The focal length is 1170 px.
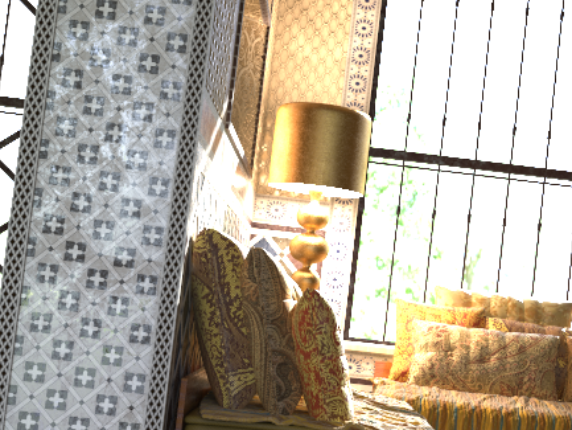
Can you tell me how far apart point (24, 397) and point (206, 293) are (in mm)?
1012

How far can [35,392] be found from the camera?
4.74m

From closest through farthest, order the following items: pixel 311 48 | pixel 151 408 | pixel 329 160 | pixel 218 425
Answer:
pixel 151 408, pixel 218 425, pixel 329 160, pixel 311 48

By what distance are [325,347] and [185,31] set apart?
1.51 metres

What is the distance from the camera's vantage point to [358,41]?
9.90 metres

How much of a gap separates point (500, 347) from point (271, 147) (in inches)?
100

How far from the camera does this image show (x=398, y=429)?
5449mm

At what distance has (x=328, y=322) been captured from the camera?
5.26m

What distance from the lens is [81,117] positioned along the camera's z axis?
483 centimetres

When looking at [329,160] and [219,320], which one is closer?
[219,320]

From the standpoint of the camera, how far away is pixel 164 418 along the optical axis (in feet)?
15.5

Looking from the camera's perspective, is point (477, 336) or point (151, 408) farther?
point (477, 336)

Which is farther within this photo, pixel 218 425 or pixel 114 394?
pixel 218 425

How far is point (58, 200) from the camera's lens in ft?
15.8

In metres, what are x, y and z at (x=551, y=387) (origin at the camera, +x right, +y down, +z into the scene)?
(2.05, 1.33, 8.87)

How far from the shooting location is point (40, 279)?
4.78m

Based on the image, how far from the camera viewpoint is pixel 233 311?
540cm

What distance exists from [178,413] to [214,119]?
1.46 m

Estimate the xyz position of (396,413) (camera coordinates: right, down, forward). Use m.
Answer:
(0.64, 1.14, 6.67)

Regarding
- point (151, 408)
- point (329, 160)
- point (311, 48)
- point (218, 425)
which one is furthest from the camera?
point (311, 48)

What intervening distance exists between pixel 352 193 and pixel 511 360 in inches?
71.2

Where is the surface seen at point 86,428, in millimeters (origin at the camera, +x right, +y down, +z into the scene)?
(-793, 851, 4726)

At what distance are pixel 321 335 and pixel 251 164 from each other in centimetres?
361
